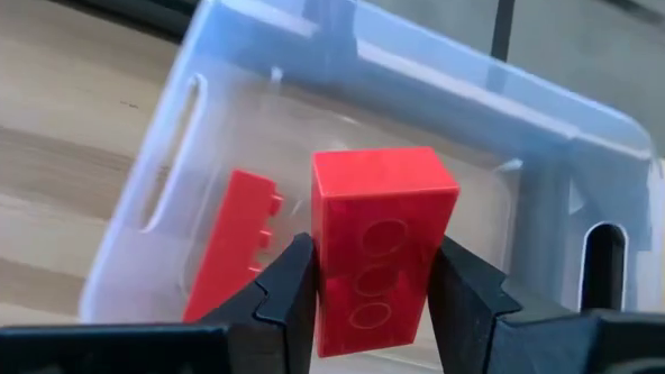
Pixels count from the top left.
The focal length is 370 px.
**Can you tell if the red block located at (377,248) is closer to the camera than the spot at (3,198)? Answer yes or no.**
yes

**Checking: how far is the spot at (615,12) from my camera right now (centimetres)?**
Its depth is about 145.9 centimetres.

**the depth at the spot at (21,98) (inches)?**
The camera is 6.7 inches from the spot at (21,98).

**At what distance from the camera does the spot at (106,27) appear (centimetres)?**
I'd say 18.6 centimetres.

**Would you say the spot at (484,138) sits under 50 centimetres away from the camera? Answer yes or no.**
yes

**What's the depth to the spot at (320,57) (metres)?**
Close to 0.178 metres.

